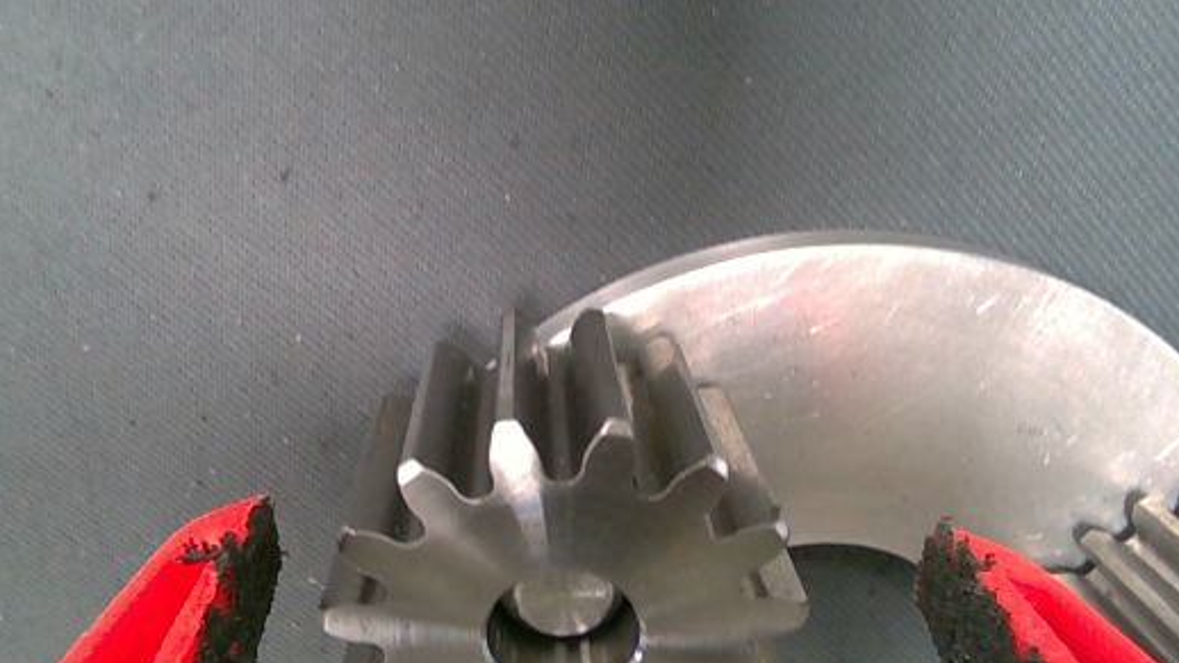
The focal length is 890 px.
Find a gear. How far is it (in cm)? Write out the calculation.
Location: (565, 575)
Edges: (348, 653), (757, 475)
Apparent size = √((757 − 348)² + (653 − 475)²) = 446 px
Real size ≈ 4.7 cm
Depth = focal length × real size / apparent size = 890 × 4.7 / 446 = 9.4 cm
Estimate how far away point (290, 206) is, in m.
0.116
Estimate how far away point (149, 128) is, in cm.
11.3
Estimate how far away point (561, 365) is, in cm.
10.8
